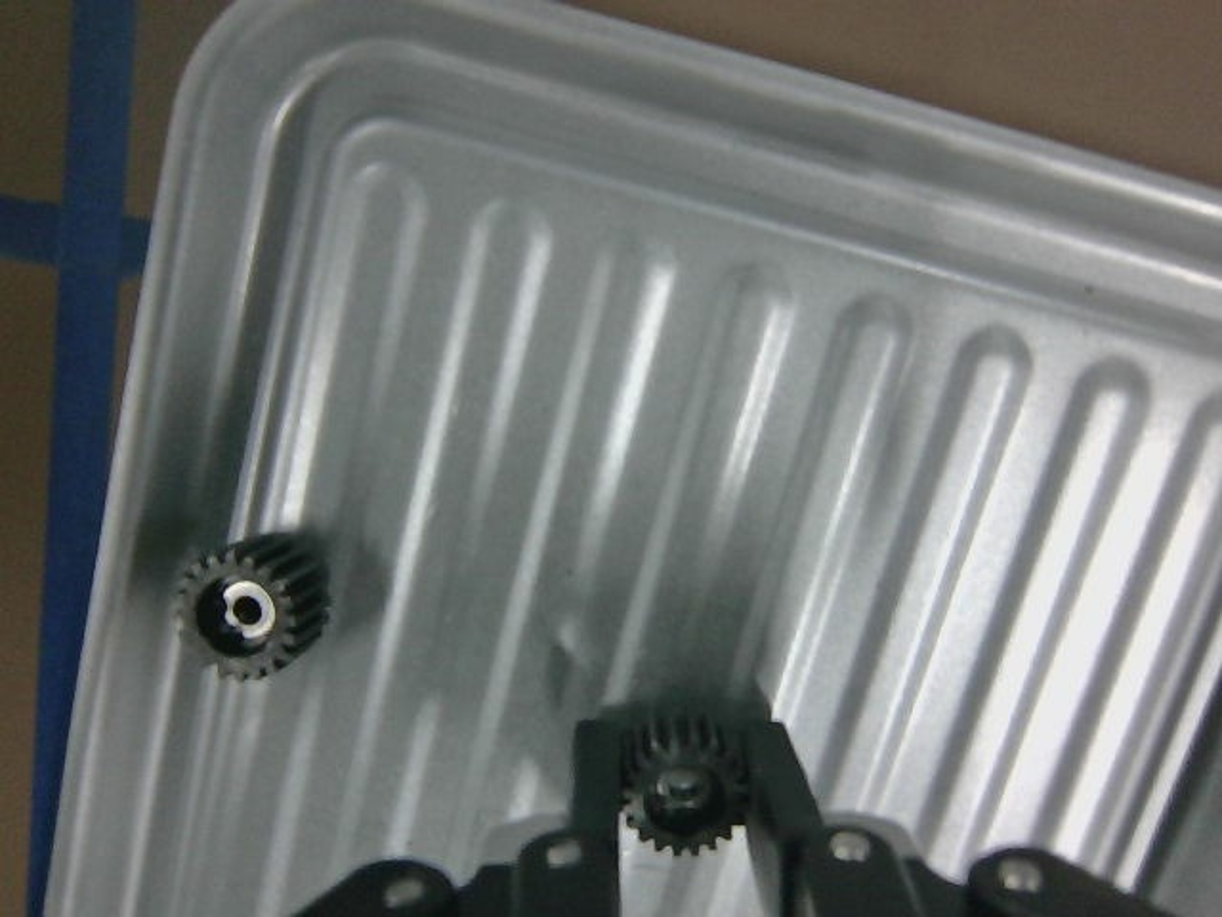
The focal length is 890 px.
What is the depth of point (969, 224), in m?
0.140
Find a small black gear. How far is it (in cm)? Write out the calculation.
Position in the image: (684, 768)
Opposite edges: (685, 713), (685, 851)
Size in the image = 851 − 713 = 138 px
Actual size ≈ 2.1 cm
Distance from the camera = focal length × actual size ÷ size in the image = 890 × 2.1 ÷ 138 = 13.5 cm
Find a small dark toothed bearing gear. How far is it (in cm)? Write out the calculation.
Position in the image: (252, 597)
Opposite edges: (225, 547), (284, 665)
Size in the image = √((284 − 225)² + (665 − 547)²) = 132 px
Actual size ≈ 2.1 cm
Distance from the camera = focal length × actual size ÷ size in the image = 890 × 2.1 ÷ 132 = 14.2 cm
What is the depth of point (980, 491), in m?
0.147
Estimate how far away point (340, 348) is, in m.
0.145
